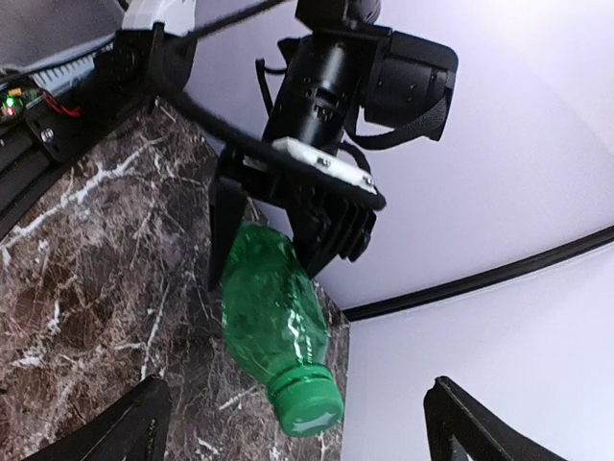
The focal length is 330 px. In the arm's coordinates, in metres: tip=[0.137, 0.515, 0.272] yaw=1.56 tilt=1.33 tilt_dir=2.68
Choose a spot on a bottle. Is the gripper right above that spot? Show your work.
Bottle: at (275, 330)
Where the gripper would land: (33, 379)
Gap right in the image ≈ 0.039 m
Gap up in the image ≈ 0.039 m
Image right, in the arm's axes = (cos(yaw), sin(yaw)) = (cos(1.56), sin(1.56)) = (0.011, 1.000)
Image up, in the arm's axes = (-sin(yaw), cos(yaw)) = (-1.000, 0.011)
Move = gap right · image right + gap up · image up = 0.039 · (0.011, 1.000) + 0.039 · (-1.000, 0.011) = (-0.039, 0.039) m
New position = tip + move = (0.137, 0.515) + (-0.039, 0.039) = (0.098, 0.554) m
Length of the move = √((-0.039)² + 0.039²) = 0.055 m
Lined up (within 0.02 m)? 0.055 ≥ 0.02, so no
